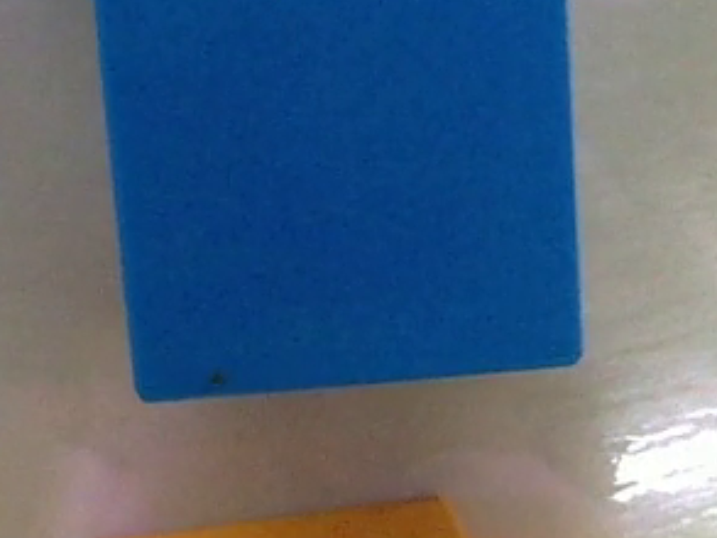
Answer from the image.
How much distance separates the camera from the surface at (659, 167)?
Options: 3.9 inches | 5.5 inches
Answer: 3.9 inches
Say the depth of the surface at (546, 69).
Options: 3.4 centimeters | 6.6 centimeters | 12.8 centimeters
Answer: 6.6 centimeters
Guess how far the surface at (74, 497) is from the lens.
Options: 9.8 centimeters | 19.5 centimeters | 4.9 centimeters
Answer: 9.8 centimeters
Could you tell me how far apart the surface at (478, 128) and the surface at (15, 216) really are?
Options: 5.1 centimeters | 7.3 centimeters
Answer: 5.1 centimeters
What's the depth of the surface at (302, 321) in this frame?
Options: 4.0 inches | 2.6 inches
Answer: 2.6 inches
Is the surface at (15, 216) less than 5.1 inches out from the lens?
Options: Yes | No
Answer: Yes
